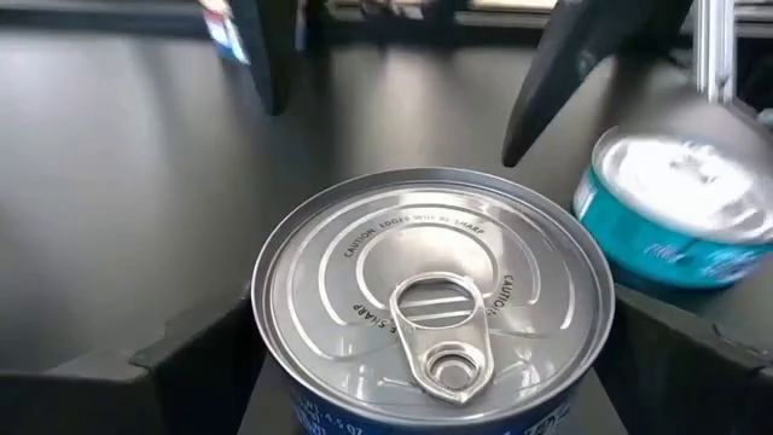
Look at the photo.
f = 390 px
Q1. If I push the carried tin seen at (674,204) from its right side, will it move away from the centre or toward the centre of the photo?
A1. toward the centre

Q2. Suppose a robot must pull the carried tin seen at (674,204), not push it, so it lines up with the image centre. Which side of the carried tin seen at (674,204) should the gripper hold, left or right?
A2. left

